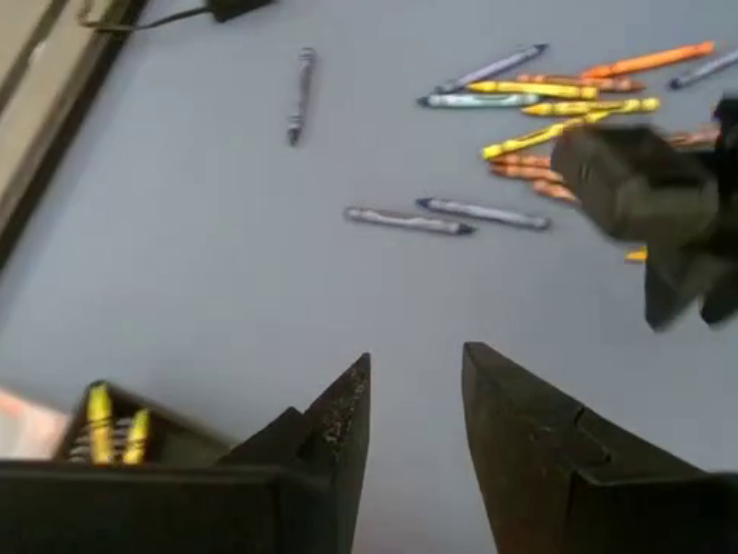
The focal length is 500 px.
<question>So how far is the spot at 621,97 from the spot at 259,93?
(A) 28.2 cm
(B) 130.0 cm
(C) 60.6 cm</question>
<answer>A</answer>
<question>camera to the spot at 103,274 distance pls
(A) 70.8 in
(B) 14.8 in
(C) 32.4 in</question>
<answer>B</answer>
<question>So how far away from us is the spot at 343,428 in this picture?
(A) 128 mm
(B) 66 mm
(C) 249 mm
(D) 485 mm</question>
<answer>B</answer>
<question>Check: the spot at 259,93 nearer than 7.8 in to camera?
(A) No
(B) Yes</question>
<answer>A</answer>
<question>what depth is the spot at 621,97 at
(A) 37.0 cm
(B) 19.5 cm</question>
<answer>A</answer>
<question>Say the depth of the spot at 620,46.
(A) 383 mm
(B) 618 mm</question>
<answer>A</answer>
